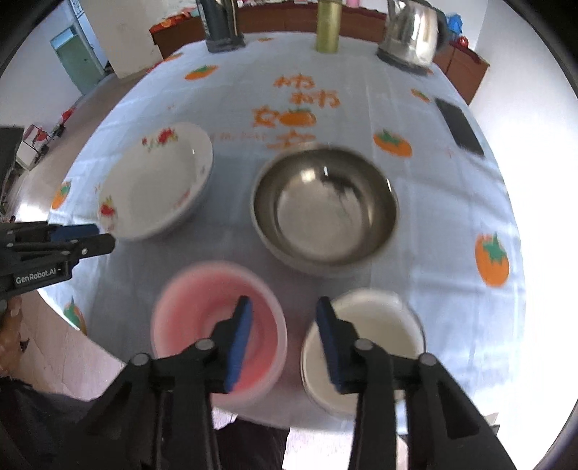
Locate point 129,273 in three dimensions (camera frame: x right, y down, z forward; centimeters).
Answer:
(-19.5, 3.3, 23.3)

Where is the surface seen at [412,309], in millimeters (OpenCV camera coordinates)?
(138, 66, 200)

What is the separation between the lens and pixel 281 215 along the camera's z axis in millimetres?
213

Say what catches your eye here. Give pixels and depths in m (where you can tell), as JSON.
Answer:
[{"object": "dark appliance", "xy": [222, 25]}, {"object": "pink bowl", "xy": [202, 314], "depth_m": 0.206}, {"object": "steel bowl", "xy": [325, 209], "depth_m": 0.219}, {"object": "gold-green canister", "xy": [328, 25]}, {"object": "white bowl", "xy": [379, 325], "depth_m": 0.187}, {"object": "black phone", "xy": [461, 126]}]

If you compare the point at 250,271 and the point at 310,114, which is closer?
the point at 250,271

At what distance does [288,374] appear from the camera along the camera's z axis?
0.19 meters

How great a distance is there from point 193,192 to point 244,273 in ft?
0.37

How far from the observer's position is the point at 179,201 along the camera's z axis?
0.25 m

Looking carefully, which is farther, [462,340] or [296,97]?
[296,97]

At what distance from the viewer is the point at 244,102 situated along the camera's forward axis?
327mm

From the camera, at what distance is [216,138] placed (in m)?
0.30

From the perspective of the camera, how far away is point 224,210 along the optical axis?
0.824 ft

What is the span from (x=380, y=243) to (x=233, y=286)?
129mm

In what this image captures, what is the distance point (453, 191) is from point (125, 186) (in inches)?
19.00

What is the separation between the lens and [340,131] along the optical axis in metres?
0.29

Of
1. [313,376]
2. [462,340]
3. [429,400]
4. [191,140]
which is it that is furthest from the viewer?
[191,140]

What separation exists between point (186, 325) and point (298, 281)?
0.12 meters

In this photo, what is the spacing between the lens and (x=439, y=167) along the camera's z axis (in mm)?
259
